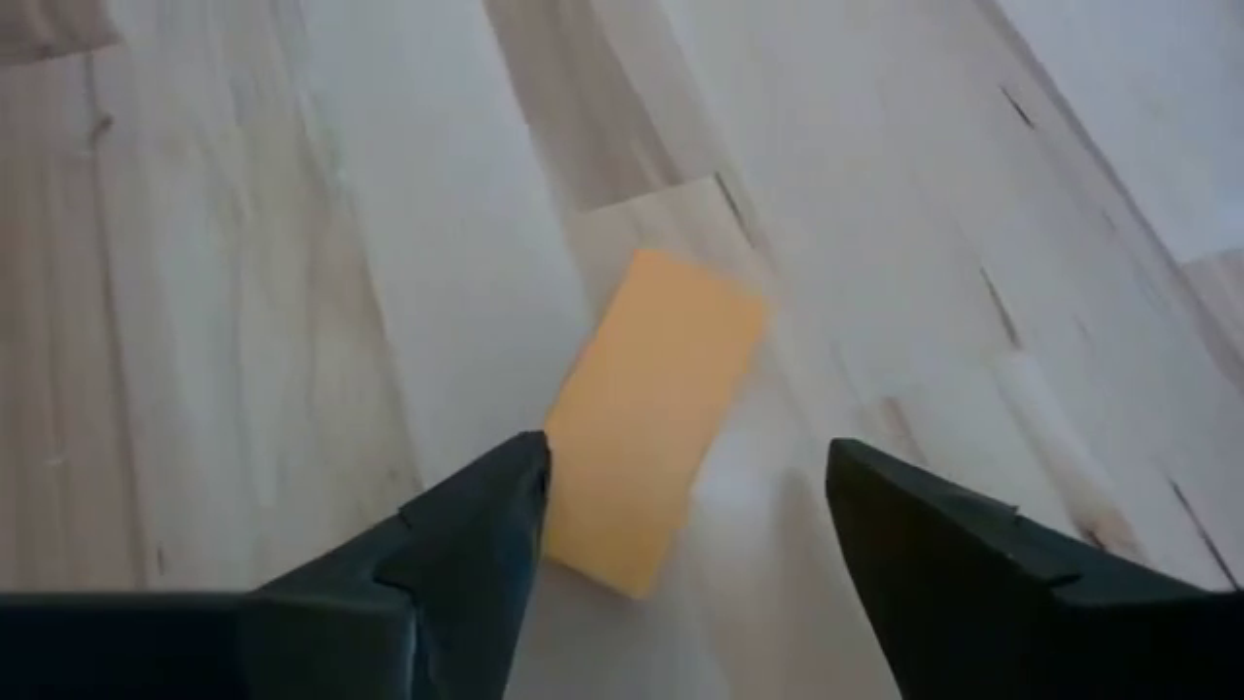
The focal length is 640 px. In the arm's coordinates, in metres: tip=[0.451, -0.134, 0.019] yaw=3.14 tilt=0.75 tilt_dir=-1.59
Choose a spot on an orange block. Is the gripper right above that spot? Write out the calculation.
Orange block: pixel (652, 419)
Spot straight below the gripper: (685, 476)
Gap right in the picture ≈ -0.007 m
Gap up in the picture ≈ 0.011 m
Picture right, in the arm's axes = (cos(yaw), sin(yaw)) = (cos(3.14), sin(3.14)) = (-1.000, 0.002)
Picture up, in the arm's axes = (-sin(yaw), cos(yaw)) = (-0.002, -1.000)
Move = gap right × picture right + gap up × picture up = -0.007 × (-1.000, 0.002) + 0.011 × (-0.002, -1.000) = (0.007, -0.011) m
Goal = tip + move = (0.451, -0.134) + (0.007, -0.011) = (0.458, -0.145) m
Distance to move = √(0.007² + (-0.011)²) = 0.013 m
Lined up (within 0.02 m)? 0.013 < 0.02, so yes
